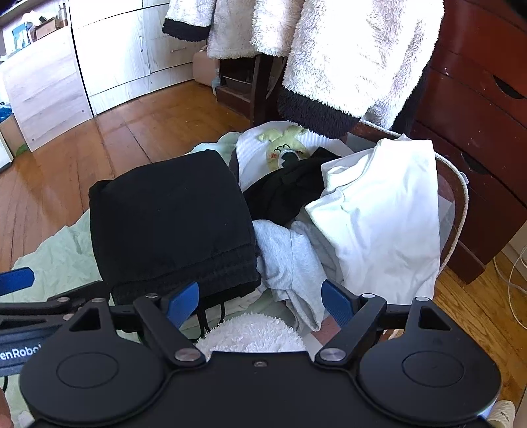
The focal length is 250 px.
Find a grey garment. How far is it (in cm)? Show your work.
Position in the image: (290, 263)
Edge pixels: (264, 285), (319, 260)
Apparent size = sqrt((319 - 264)^2 + (285 - 260)^2) = 60 px
Actual size ≈ 9.7 cm
Distance = focal length * actual size / apparent size = 250 * 9.7 / 60 = 40.4 cm
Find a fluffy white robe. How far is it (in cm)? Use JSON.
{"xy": [346, 59], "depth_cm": 27.0}
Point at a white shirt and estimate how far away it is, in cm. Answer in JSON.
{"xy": [378, 217], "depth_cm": 35.0}
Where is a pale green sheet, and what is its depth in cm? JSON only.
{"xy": [56, 256], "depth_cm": 47.6}
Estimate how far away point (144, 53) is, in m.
1.024
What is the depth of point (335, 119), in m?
0.325
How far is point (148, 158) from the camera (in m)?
0.786
